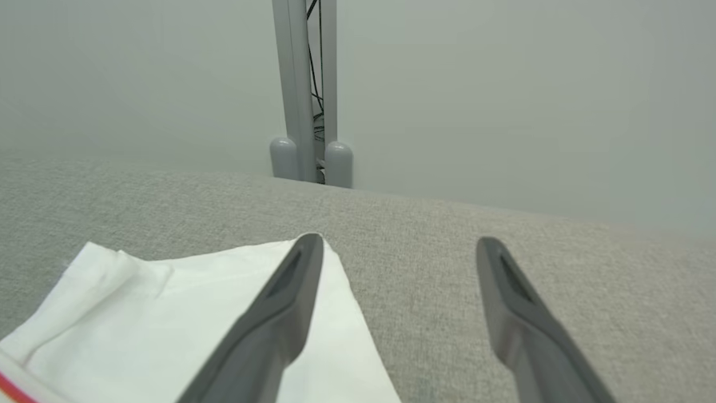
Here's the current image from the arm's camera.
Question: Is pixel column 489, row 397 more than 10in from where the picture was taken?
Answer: no

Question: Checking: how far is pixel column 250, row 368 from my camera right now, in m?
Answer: 0.070m

